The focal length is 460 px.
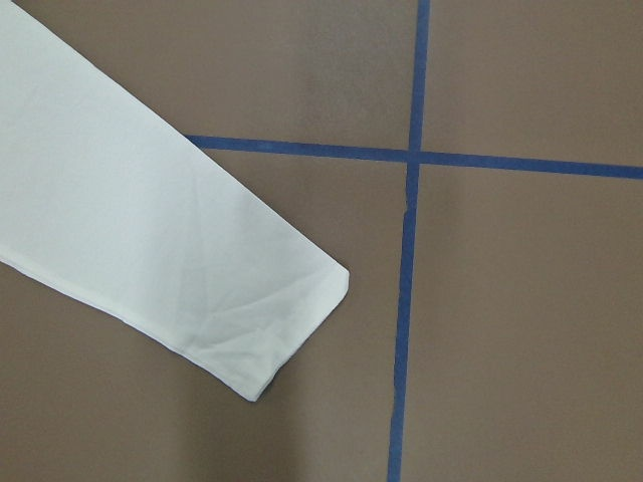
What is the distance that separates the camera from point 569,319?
0.361 m

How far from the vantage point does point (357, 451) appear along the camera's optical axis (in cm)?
35.7

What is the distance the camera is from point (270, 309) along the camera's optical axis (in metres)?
0.365

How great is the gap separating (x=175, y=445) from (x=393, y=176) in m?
0.271

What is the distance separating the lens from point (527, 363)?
35.9 centimetres

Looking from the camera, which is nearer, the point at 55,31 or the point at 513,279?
the point at 513,279

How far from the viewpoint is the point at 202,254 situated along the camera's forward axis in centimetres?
37.0

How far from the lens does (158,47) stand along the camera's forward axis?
1.262 feet

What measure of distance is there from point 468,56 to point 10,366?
443 mm

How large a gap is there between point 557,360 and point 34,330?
0.411 meters

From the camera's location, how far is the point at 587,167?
1.215 ft

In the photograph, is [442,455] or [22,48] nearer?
[442,455]

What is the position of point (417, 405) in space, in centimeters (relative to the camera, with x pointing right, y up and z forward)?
(7.3, -12.8, 35.8)

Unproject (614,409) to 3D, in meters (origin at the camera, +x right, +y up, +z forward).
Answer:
(0.224, -0.131, 0.356)

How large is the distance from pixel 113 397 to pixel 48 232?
0.141 metres

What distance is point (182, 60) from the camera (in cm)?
38.3

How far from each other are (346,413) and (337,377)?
2.8 cm

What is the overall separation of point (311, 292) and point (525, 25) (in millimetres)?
280

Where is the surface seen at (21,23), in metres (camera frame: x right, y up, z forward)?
(-0.253, 0.182, 0.388)

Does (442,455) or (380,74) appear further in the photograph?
(380,74)

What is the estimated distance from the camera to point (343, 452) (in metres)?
0.357
